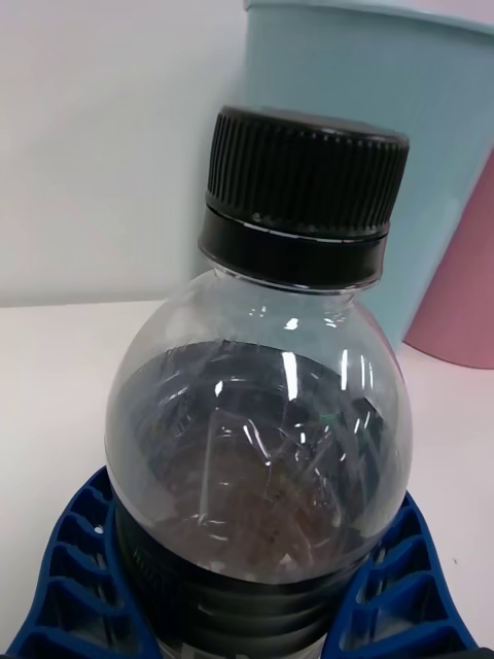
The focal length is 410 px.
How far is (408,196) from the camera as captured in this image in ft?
0.673

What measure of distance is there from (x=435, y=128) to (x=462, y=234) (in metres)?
0.144

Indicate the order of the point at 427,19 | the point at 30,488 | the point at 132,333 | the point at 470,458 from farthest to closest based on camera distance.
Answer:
the point at 132,333 > the point at 470,458 > the point at 30,488 > the point at 427,19

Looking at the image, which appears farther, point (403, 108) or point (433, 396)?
point (433, 396)

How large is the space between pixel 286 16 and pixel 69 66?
16.3cm

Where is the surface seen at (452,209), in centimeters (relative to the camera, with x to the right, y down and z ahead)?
(11.5, -6.8, 22.2)

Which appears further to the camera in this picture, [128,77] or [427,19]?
[128,77]

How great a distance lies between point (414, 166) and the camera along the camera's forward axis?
19.6 centimetres

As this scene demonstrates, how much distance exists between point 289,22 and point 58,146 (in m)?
0.189

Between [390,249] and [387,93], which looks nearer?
[387,93]

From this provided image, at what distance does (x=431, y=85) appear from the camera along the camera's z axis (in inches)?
6.90

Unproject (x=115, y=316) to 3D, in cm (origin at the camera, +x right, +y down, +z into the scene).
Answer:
(-11.3, -1.3, 35.1)

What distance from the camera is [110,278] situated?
355 millimetres

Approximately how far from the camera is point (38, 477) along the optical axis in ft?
0.700

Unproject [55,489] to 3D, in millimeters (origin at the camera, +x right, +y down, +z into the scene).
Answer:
(-99, 82, 208)

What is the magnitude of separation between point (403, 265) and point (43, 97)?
25.8 centimetres

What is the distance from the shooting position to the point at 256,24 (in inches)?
7.61

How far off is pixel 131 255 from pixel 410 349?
10.52 inches

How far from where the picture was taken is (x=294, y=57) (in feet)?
0.601

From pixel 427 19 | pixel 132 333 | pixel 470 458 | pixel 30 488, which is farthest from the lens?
pixel 132 333

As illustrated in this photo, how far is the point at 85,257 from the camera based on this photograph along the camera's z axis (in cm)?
33.8

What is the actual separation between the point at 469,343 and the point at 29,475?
34.3cm

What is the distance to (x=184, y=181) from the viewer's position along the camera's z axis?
0.329m
